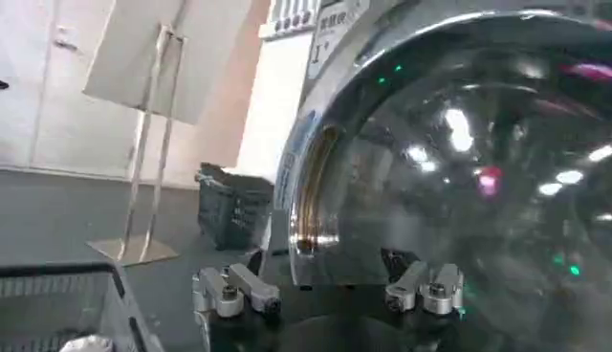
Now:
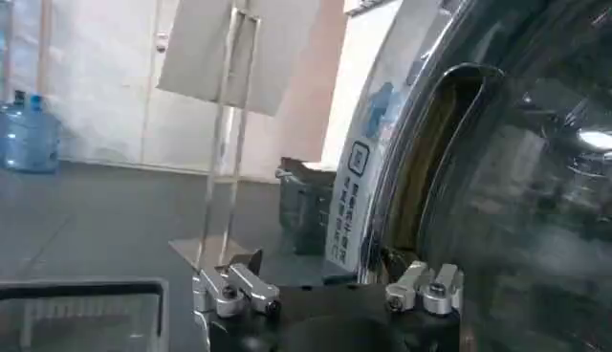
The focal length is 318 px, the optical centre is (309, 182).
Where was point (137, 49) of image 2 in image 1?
[29, 40]
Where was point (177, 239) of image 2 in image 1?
[95, 240]
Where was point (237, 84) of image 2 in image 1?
[162, 94]
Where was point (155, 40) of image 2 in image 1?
[53, 33]
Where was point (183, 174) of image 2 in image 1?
[84, 178]
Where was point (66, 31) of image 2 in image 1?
out of view
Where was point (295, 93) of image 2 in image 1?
[209, 101]
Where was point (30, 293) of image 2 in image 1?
out of view
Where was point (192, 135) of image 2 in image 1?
[97, 137]
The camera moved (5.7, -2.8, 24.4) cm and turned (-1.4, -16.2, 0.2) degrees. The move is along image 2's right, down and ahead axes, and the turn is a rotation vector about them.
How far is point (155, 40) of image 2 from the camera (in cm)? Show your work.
In image 1: (53, 33)
Lens distortion: small
Corrected for the turn = (53, 33) rotated by (1.4, 16.2, -0.2) degrees = (174, 48)
Parallax in x = 174 − 155 = 19 px
Pixels from centre = 174 − 309 = -135 px
Depth = (focal length × move right − pixels from centre × move ahead) ÷ parallax = (318 × 5.7 − (-135) × 24.4) ÷ 19 = (1812.6 − (-3294)) ÷ 19 = 5106.6 ÷ 19 = 268.8 cm
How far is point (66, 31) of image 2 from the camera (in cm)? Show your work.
In image 1: out of view, so can't triangulate
Depth by eye ≈ 250.9 cm
